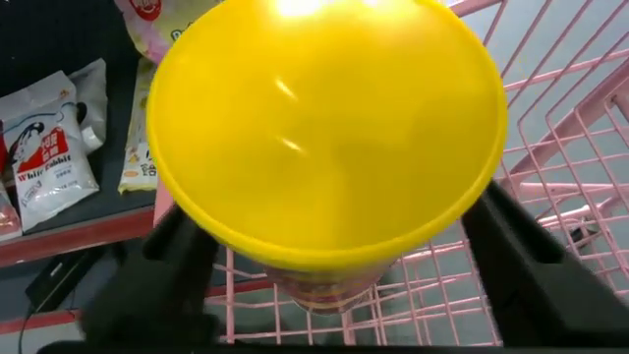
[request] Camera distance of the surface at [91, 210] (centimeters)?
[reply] approximately 47 cm
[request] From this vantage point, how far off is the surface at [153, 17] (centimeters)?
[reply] approximately 32 cm
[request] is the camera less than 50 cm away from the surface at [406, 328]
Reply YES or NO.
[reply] NO
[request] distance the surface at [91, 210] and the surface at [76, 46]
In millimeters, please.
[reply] approximately 288 mm
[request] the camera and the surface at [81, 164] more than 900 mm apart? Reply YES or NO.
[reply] NO
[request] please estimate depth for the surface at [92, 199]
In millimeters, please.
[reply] approximately 471 mm
